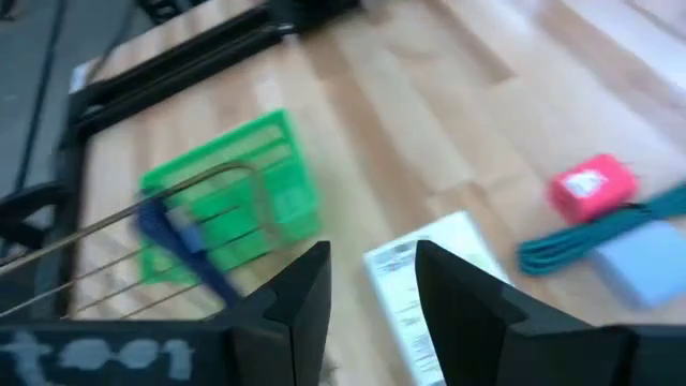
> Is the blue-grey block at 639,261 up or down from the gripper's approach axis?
The gripper should go down.
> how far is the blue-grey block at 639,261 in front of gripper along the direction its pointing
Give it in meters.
I'd say 0.088m.
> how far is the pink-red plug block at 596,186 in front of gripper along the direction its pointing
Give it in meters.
I'd say 0.123m.
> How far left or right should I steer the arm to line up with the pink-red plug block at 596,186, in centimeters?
That's 15.8cm right.
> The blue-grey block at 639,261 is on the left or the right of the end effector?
From what I can see, right.
